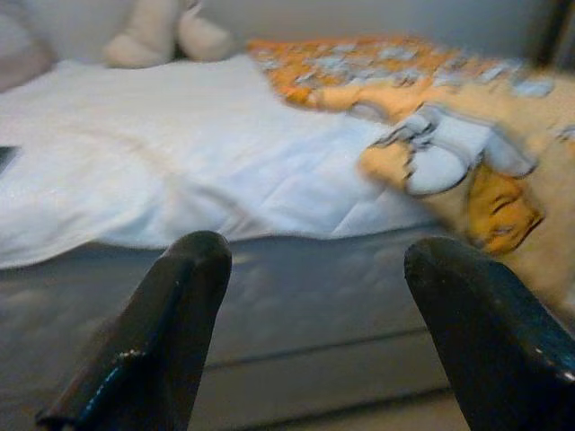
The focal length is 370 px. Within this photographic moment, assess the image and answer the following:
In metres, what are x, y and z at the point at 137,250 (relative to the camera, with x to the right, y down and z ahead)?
(-0.214, 0.046, 0.503)

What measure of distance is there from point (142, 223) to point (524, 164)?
0.58 metres

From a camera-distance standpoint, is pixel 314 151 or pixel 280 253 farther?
pixel 314 151

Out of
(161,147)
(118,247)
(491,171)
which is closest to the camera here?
(118,247)

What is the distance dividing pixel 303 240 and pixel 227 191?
134 mm

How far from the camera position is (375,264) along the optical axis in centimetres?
58.5

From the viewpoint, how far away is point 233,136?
2.304 feet

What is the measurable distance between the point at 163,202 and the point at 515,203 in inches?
21.16

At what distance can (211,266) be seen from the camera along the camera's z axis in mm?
88

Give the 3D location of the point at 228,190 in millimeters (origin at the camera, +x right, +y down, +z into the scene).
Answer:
(-96, -39, 548)

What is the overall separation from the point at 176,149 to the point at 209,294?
24.19 inches

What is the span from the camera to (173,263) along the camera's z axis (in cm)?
7.8

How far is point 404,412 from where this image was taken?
817 millimetres

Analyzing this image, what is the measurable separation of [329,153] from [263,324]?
0.31m

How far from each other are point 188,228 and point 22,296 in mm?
247

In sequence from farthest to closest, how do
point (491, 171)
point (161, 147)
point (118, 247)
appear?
1. point (161, 147)
2. point (491, 171)
3. point (118, 247)

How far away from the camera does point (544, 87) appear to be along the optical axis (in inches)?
34.08

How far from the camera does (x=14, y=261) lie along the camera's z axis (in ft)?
1.57

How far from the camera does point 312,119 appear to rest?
764 mm

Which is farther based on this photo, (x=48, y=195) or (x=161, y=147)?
(x=161, y=147)

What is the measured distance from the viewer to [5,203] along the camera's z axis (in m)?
0.52

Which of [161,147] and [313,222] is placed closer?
[313,222]

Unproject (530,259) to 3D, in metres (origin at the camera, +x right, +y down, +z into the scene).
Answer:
(0.373, 0.066, 0.571)
